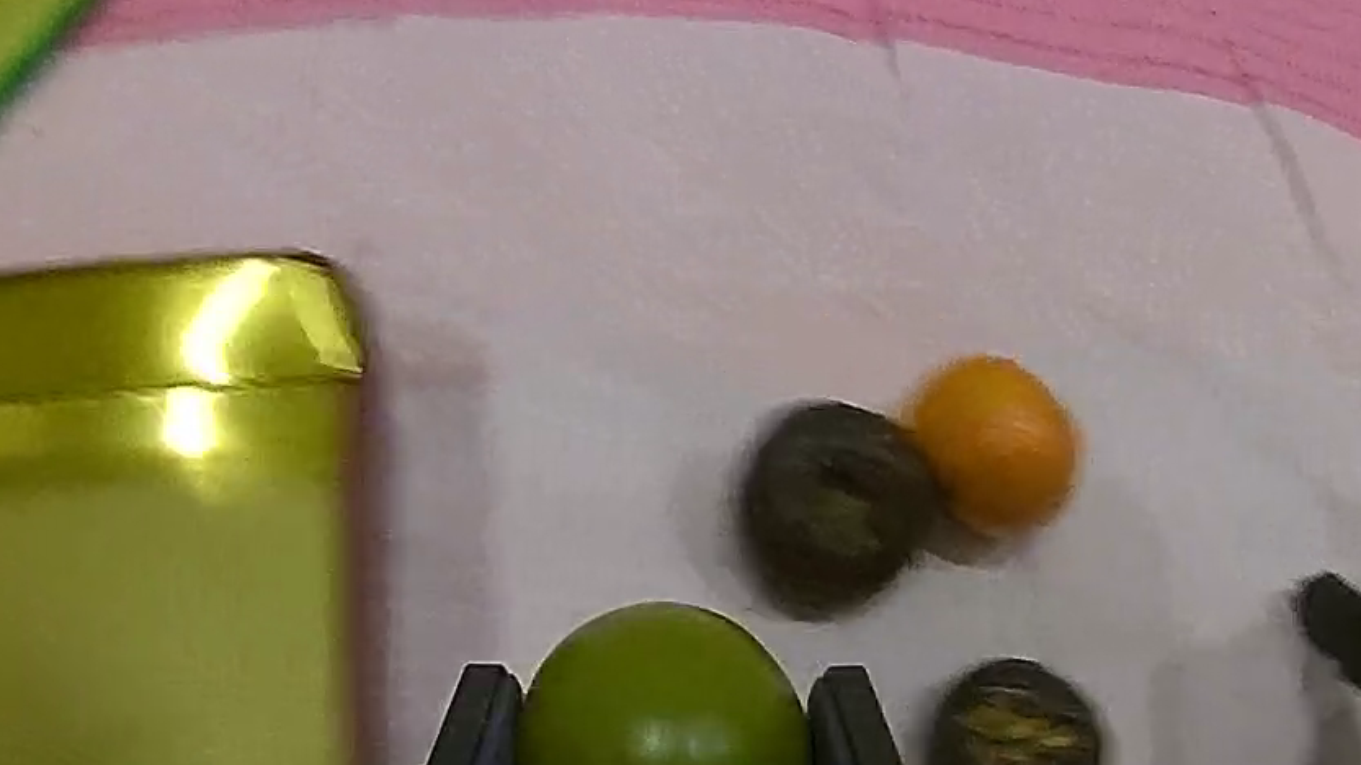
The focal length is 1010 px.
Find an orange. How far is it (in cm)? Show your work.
Location: (995, 437)
Edges: (958, 361), (1040, 523)
Size in pixels = √((1040 - 958)² + (523 - 361)²) = 182 px
True size ≈ 3.7 cm
Depth = focal length · true size / size in pixels = 1010 · 3.7 / 182 = 20.5 cm
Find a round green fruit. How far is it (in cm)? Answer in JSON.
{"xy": [659, 724], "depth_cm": 10.5}
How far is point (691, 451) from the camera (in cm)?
22.1
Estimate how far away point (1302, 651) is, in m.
0.209
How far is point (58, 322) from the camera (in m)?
0.184
